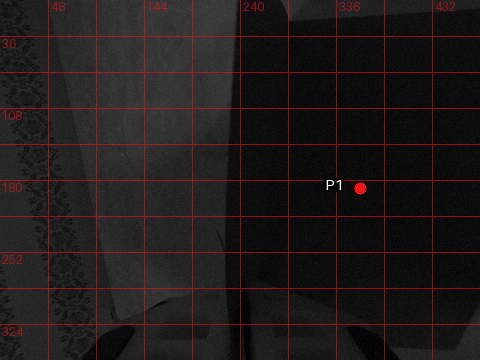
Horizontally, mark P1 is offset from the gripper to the right.
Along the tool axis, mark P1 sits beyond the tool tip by 2.6 cm.
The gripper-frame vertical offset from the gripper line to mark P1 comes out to 2.5 cm up.
